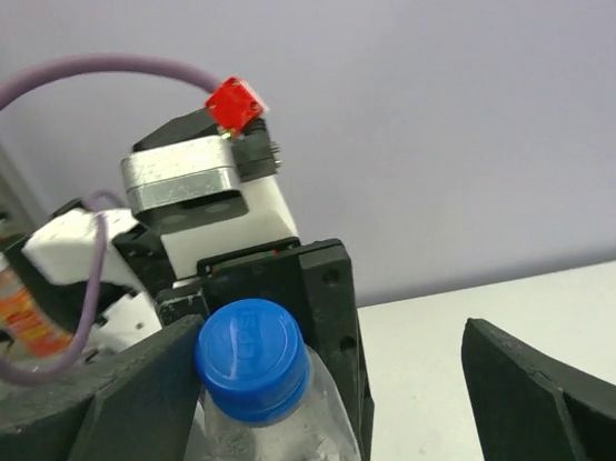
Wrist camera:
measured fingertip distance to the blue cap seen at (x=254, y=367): 30 mm
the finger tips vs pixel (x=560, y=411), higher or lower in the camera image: higher
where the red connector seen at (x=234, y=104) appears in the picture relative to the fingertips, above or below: above
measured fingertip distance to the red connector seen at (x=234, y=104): 103 mm
